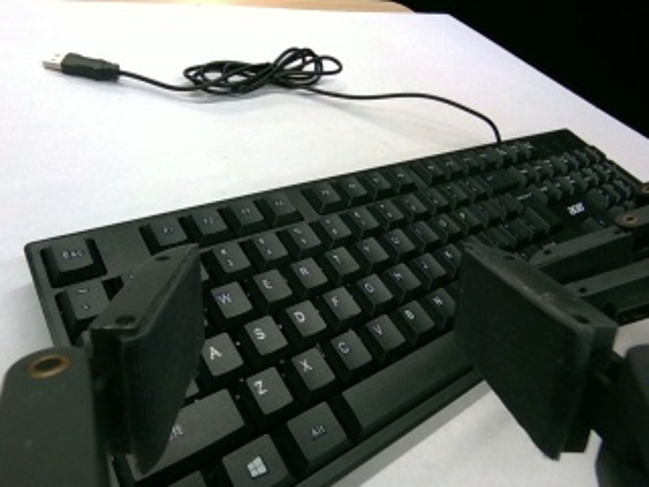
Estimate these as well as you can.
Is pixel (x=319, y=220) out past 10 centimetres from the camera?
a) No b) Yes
b

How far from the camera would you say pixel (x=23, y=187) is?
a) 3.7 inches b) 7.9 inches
b

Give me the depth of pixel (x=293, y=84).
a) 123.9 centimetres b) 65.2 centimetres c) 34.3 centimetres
c

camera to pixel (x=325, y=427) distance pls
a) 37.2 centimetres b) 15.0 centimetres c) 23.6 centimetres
b

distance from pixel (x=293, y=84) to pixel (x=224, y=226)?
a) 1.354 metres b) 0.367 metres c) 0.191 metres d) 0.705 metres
c

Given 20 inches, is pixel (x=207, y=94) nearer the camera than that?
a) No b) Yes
b

